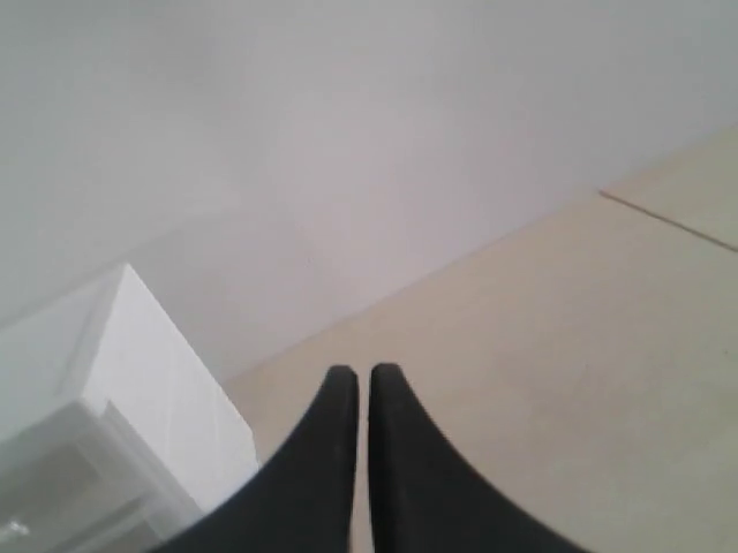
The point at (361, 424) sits 0.096 metres from the camera.
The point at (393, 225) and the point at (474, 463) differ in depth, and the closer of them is the point at (474, 463).
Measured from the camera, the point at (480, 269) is 0.721 metres away.
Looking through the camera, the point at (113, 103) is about 0.584 metres away.
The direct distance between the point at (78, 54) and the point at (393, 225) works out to 0.382 metres.
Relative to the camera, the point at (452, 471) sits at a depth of 0.078 metres.
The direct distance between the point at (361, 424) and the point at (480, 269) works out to 0.641 metres.
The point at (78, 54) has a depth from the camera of 0.561 metres.
